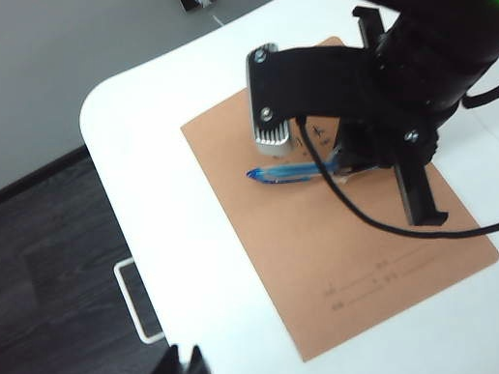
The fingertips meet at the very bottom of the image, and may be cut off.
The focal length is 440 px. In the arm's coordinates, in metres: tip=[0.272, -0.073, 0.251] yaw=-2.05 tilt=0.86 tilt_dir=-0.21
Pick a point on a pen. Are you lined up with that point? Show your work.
Pen: at (298, 171)
Going straight down, the gripper lands at: (320, 339)
Offset right in the image: about -0.008 m
Offset up in the image: about 0.138 m
Image right, in the arm's axes = (cos(yaw), sin(yaw)) = (cos(-2.05), sin(-2.05)) = (-0.461, -0.887)
Image up, in the arm's axes = (-sin(yaw), cos(yaw)) = (0.887, -0.461)
Move = offset right * image right + offset up * image up = -0.008 * (-0.461, -0.887) + 0.138 * (0.887, -0.461) = (0.126, -0.057) m
Goal = tip + move = (0.272, -0.073) + (0.126, -0.057) = (0.398, -0.130) m
Length of the move = sqrt(0.126^2 + (-0.057)^2) = 0.138 m
Lined up (within 0.02 m)? 0.138 >= 0.02, so no
